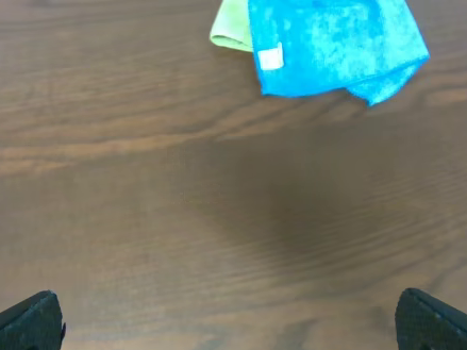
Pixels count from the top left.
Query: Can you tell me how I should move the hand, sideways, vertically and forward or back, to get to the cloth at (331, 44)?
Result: The cloth at (331, 44) is 4.3in to the right, 2.4in up and 12.5in forward.
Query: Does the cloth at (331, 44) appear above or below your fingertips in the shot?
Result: The cloth at (331, 44) appears above the fingertips in the shot.
